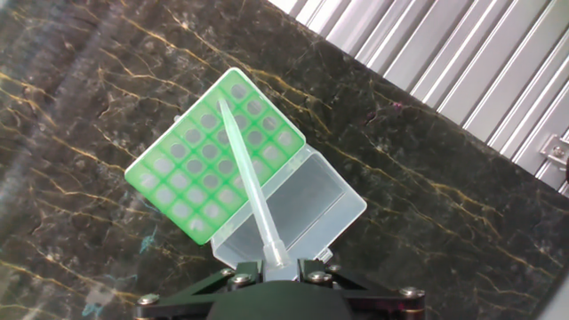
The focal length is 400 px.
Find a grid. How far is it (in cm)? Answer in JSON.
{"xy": [182, 173], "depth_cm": 31.9}
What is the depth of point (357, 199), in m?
0.47
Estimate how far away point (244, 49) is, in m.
0.44
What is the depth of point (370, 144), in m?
0.47
